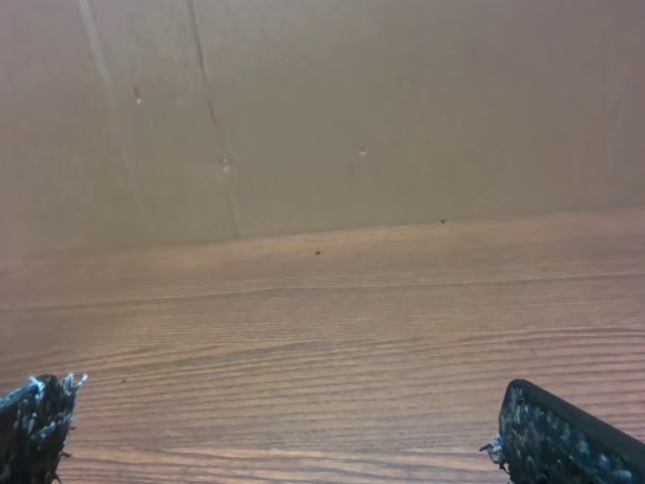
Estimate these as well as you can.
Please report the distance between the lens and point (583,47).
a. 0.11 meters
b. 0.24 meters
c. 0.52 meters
c.
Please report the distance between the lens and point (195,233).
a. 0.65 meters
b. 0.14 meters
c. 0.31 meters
a.
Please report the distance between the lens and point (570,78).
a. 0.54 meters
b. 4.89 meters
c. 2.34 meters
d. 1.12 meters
a.
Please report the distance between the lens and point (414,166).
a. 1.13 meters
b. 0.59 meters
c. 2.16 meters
b.
